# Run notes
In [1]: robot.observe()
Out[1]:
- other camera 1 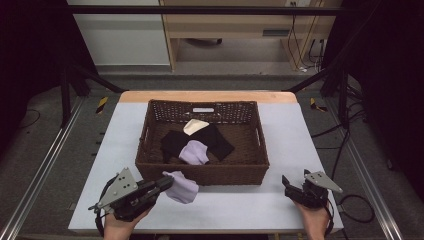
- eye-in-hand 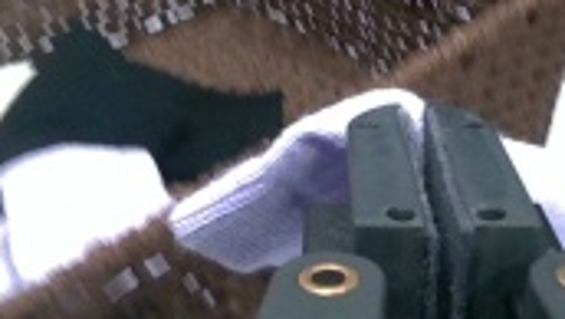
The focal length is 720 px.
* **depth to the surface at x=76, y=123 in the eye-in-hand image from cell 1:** 13.8 in
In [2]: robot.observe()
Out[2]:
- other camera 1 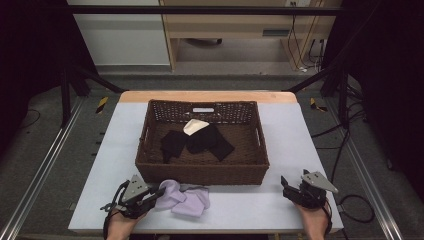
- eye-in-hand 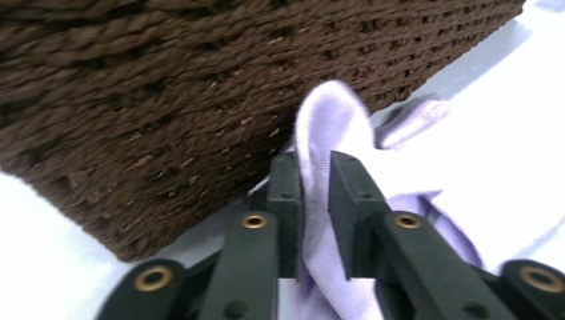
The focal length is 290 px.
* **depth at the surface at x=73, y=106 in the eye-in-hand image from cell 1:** 14.0 in
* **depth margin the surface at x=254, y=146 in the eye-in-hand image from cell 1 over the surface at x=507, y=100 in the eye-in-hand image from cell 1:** 2.4 in
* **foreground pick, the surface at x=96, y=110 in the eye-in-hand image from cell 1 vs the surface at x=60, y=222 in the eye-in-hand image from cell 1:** The surface at x=60, y=222 in the eye-in-hand image from cell 1
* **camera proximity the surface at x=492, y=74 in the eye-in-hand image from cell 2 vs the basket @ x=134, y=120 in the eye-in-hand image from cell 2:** The basket @ x=134, y=120 in the eye-in-hand image from cell 2
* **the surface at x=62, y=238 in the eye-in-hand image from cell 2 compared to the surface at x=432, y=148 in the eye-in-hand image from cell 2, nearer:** The surface at x=62, y=238 in the eye-in-hand image from cell 2
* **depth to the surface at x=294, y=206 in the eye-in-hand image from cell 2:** 3.0 in
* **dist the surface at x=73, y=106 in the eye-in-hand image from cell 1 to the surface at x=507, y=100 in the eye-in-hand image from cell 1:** 8.1 in
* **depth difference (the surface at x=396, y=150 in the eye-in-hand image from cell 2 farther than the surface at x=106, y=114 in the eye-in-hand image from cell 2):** 3.3 in
